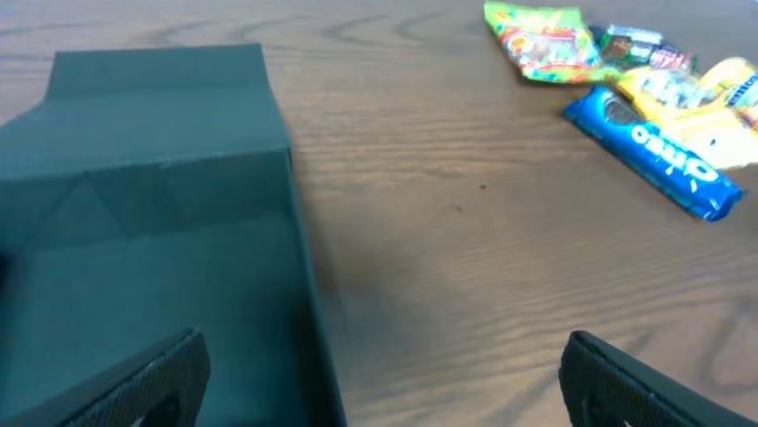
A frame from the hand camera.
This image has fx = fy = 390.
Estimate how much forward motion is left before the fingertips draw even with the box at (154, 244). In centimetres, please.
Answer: 17.0 centimeters
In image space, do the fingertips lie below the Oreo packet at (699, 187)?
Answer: yes
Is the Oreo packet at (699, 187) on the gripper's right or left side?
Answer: right
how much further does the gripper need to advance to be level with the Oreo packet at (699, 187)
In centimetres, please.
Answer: 26.7 centimeters
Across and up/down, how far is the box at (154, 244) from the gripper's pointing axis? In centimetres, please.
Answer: 16.6 centimeters left / 7.1 centimeters down
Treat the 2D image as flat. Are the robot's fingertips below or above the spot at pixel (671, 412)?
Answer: above
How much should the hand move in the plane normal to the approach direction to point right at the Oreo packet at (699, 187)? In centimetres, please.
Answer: 30.4 centimeters right / 6.5 centimeters down
